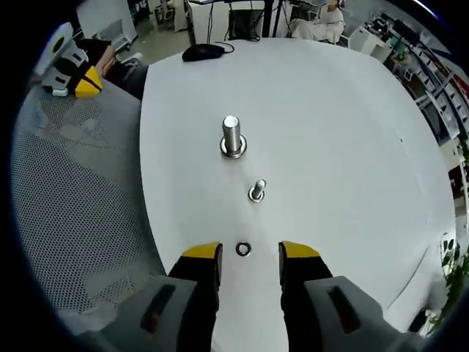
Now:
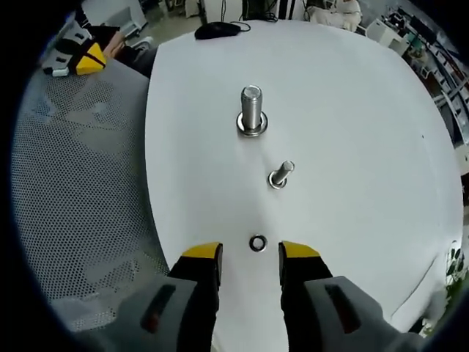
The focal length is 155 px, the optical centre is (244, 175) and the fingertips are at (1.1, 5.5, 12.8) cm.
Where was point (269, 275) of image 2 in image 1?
[262, 277]
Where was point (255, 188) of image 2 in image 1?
[237, 202]
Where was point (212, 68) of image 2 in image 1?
[197, 93]
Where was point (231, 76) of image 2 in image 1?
[215, 101]
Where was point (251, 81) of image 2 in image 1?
[232, 107]
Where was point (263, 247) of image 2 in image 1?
[248, 252]
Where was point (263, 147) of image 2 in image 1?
[244, 167]
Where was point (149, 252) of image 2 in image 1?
[145, 267]
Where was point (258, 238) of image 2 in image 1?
[243, 244]
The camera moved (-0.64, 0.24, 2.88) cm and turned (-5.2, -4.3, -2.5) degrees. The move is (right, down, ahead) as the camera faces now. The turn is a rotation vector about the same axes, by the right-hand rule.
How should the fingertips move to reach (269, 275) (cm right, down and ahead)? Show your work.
Match in image 1: (262, 277)
Lens distortion: too large to triangulate
Depth by eye ~ 14.6 cm
Right of the camera ~ 2.8 cm
Down from the camera ~ 11.1 cm
From the fingertips = (right, down, depth) - fingertips = (2.8, 11.1, 14.6) - (1.1, 5.5, 12.8) = (1.7, 5.6, 1.8) cm
Between the fingers? no
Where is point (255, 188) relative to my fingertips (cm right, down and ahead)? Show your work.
Match in image 1: (237, 202)
Lens distortion: small
Corrected for the turn = (237, 202) rotated by (5.2, 4.3, 2.5) degrees = (248, 188)
Parallax in x = 248 - 255 = -7 px, too small to triangulate
Depth by eye ~ 17.0 cm
Right of the camera = (x - centre x) * depth / focal length = (255 - 244) * 17.0 / 155 = 1.2 cm
Down from the camera = (y - centre y) * depth / focal length = (188 - 175) * 17.0 / 155 = 1.4 cm
From the fingertips = (right, down, depth) - fingertips = (1.2, 1.4, 17.0) - (1.1, 5.5, 12.8) = (0.1, -4.1, 4.2) cm
Between the fingers? no
